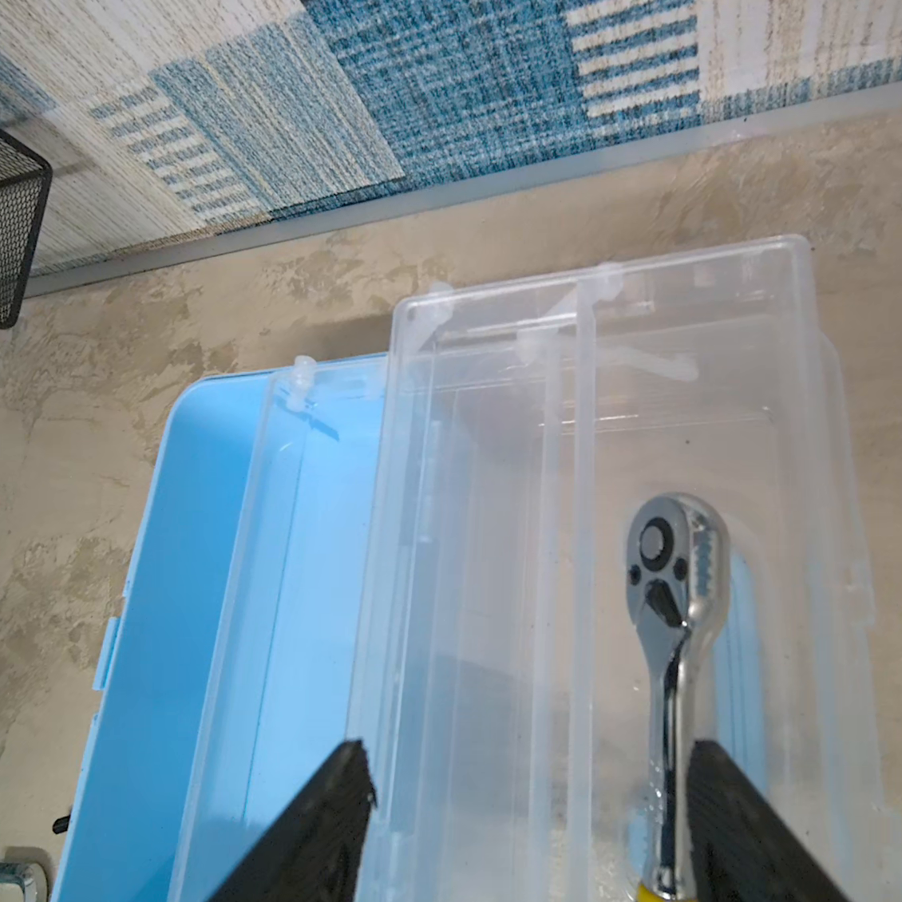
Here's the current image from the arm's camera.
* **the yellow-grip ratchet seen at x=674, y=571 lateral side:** right
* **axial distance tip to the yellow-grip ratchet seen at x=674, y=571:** 0.05 m
